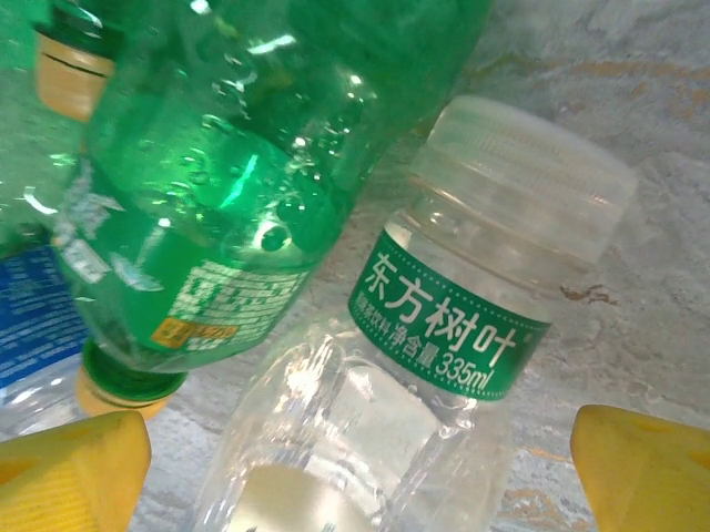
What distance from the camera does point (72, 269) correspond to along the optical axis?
0.302ft

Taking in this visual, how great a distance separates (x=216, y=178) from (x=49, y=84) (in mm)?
62

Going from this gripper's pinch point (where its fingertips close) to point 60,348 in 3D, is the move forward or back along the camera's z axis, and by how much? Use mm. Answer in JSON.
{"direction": "forward", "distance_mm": 60}

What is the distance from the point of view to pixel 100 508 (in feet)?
0.256

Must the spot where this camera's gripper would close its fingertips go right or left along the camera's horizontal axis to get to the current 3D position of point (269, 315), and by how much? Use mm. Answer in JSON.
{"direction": "left", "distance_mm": 22}

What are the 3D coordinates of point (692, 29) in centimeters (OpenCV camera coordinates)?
(6.6, -4.6, 8.4)

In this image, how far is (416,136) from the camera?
0.112 meters

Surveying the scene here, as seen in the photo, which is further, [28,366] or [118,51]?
[28,366]

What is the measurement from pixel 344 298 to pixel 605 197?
0.252ft

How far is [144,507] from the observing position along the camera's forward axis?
0.206 meters

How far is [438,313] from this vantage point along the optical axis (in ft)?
0.260

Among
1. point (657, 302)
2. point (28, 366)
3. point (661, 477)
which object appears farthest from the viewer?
point (28, 366)

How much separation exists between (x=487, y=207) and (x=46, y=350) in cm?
15.6

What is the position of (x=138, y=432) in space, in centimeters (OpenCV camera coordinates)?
(-4.6, 3.5, 9.0)

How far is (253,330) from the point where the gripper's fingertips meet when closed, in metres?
0.034

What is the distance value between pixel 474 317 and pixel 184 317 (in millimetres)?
58

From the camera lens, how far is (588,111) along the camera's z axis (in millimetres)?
95

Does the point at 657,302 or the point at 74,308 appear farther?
the point at 74,308

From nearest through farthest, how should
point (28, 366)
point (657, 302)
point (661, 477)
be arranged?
point (661, 477), point (657, 302), point (28, 366)

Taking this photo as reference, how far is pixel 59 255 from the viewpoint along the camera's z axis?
0.094 m

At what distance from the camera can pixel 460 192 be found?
79 millimetres

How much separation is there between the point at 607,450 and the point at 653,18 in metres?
0.086

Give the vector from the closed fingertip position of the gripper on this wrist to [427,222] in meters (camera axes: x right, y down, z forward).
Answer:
(0.013, -0.044, -0.010)

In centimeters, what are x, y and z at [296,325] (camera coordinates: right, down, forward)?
(-2.0, 1.9, 14.2)

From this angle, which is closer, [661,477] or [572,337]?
[661,477]

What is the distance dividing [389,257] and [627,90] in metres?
0.063

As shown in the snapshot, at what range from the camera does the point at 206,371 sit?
0.164 meters
